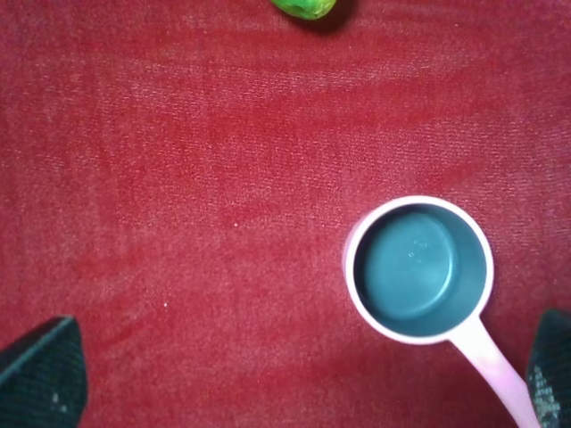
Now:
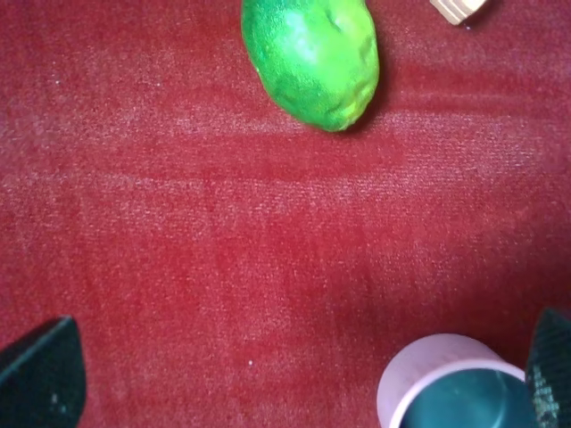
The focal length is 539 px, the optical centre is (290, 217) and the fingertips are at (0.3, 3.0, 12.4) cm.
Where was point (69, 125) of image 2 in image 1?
[94, 17]
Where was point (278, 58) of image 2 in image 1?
out of view
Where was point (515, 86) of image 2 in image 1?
[460, 1]
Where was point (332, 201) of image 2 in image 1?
[309, 89]
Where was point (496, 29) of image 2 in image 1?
out of view
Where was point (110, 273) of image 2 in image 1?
[120, 142]
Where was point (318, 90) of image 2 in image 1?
out of view
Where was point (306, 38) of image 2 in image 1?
out of view
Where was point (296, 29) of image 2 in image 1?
out of view
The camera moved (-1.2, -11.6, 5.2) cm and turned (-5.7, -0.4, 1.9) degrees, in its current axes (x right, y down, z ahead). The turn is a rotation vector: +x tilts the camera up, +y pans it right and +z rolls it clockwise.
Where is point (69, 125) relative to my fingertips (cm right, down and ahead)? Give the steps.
Same point in image 1: (94, 17)
Lens distortion: small
With the camera's turn undone = (94, 17) rotated by (5.7, 0.4, -1.9) degrees = (82, -39)
Shift in y = -39 - 125 = -164 px
Pixels from centre = -39 - 217 = -256 px
Depth = (focal length * move down - pixels from centre * move ahead) / shift = (539 * (-11.6) - (-256) * 5.2) / (-164) = (-6252.4 - (-1331.2)) / (-164) = -4921.2 / (-164) = 30.0 cm
Right of the camera = (x - centre x) * depth / focal length = (69 - 290) * 30.0 / 539 = -12.3 cm
Down from the camera = (y - centre y) * depth / focal length = (125 - 217) * 30.0 / 539 = -5.1 cm
Offset = (right, down, depth) - fingertips = (-12.3, -5.1, 30.0) - (0.3, 3.0, 12.4) = (-12.6, -8.1, 17.6) cm
Would the fingertips close on that exact spot? no
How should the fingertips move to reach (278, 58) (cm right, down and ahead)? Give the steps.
Same point in image 1: out of view, so can't triangulate
Depth by eye: about 25.0 cm
Right of the camera = (x - centre x) * depth / focal length = (278 - 290) * 25.0 / 539 = -0.6 cm
Down from the camera = (y - centre y) * depth / focal length = (58 - 217) * 25.0 / 539 = -7.4 cm
Offset = (right, down, depth) - fingertips = (-0.6, -7.4, 25.0) - (0.3, 3.0, 12.4) = (-0.9, -10.4, 12.6) cm
Would the fingertips close on that exact spot? no
